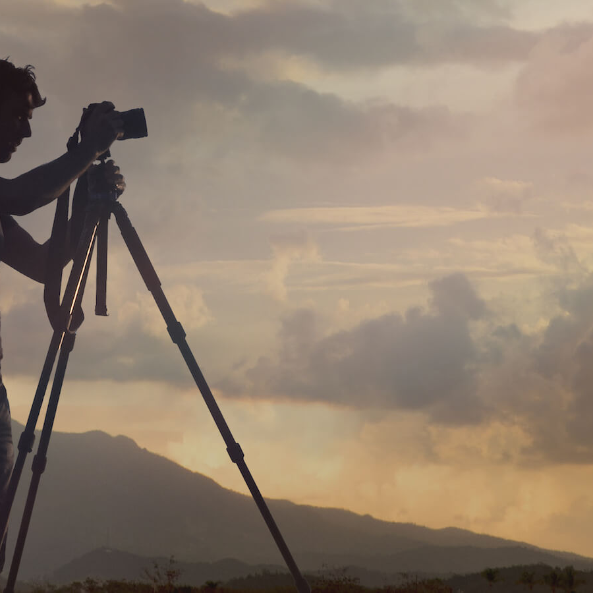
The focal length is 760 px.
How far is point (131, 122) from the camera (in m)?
4.672
